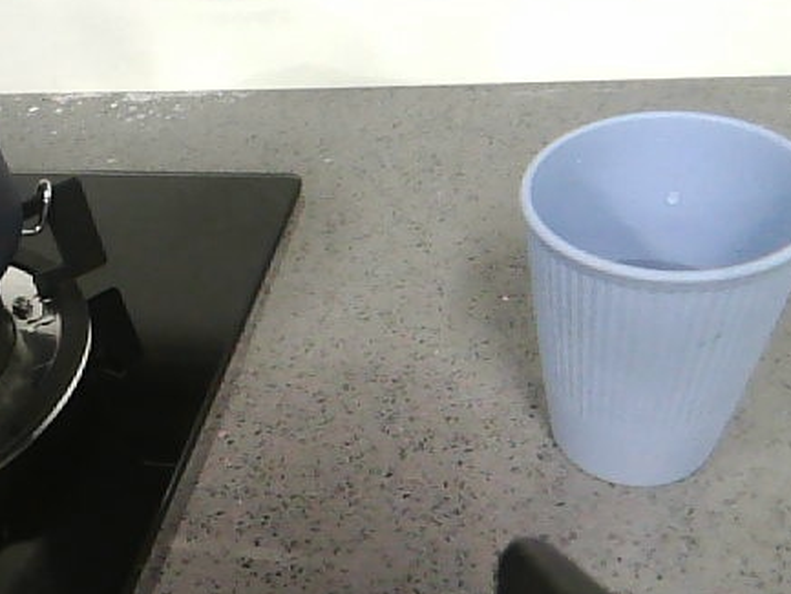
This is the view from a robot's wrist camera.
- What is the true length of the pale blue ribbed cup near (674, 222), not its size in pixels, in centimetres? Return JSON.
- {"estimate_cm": 11.6}
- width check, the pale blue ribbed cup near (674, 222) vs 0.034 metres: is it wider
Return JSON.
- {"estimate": true}
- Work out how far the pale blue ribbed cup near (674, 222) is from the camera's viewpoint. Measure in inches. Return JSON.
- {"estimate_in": 11.3}
